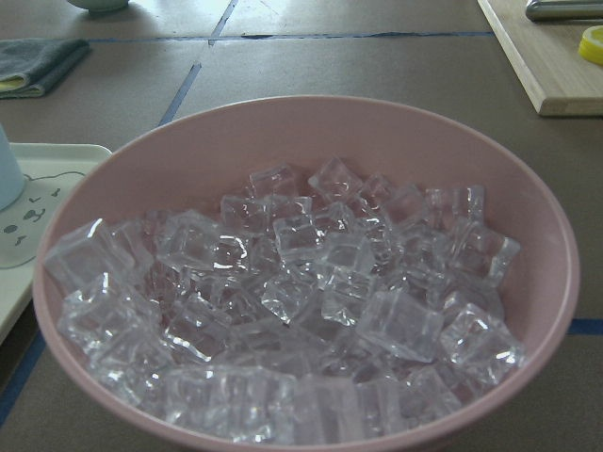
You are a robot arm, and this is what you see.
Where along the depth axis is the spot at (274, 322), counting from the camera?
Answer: Roughly 7.8 inches
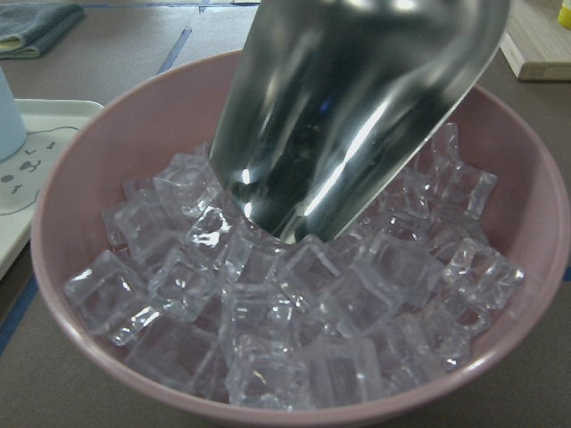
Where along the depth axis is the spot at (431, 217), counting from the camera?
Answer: Roughly 7.7 inches
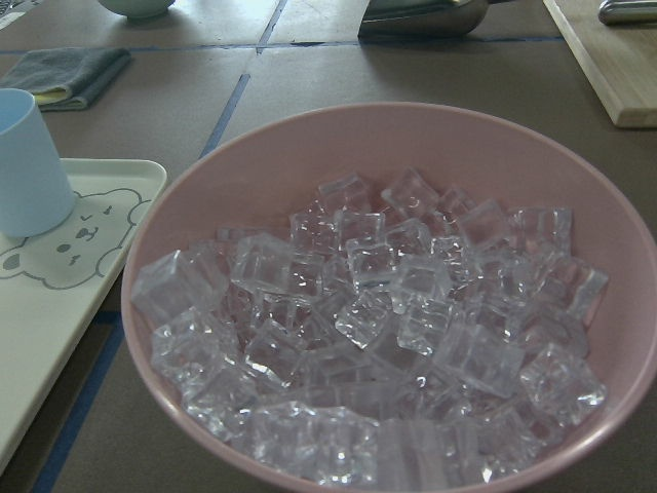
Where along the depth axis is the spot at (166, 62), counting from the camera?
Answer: Roughly 21.9 inches
